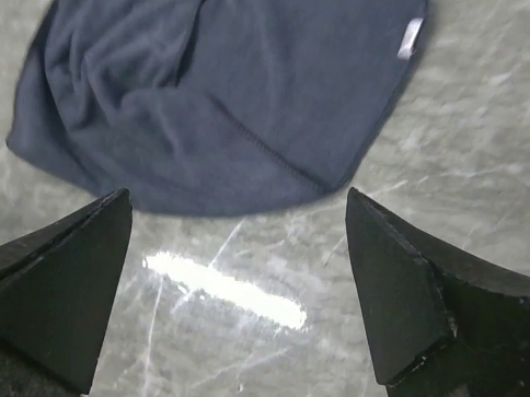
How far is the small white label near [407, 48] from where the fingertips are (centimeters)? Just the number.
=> 24.7
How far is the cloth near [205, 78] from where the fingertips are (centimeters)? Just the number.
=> 27.2
